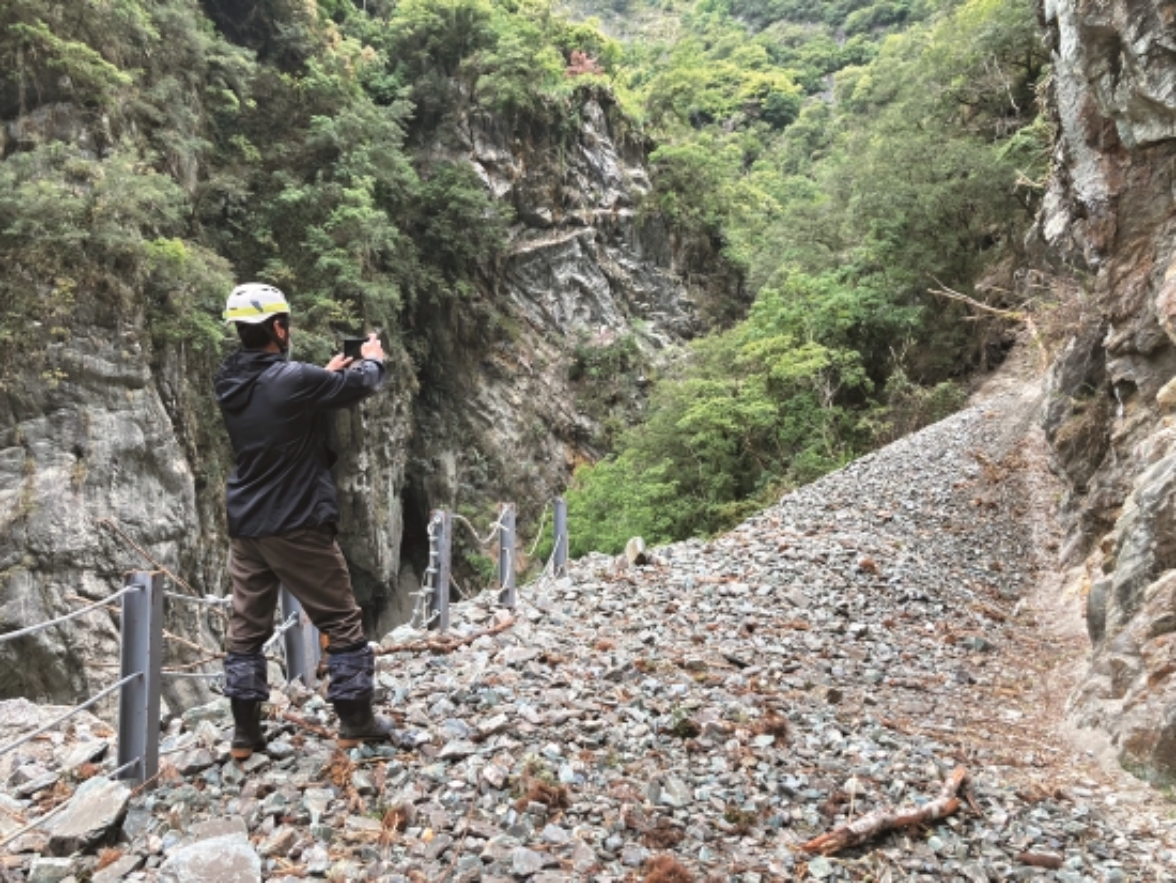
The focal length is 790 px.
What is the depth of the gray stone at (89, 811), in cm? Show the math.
Opposite edges: (118, 780), (59, 856)
Physical size ≈ 34.7 cm
Size in the image = √((118 - 59)² + (856 - 780)²) = 96 px
Distance from the camera = focal length · physical size / size in the image = 790 · 34.7 / 96 = 285.6 cm
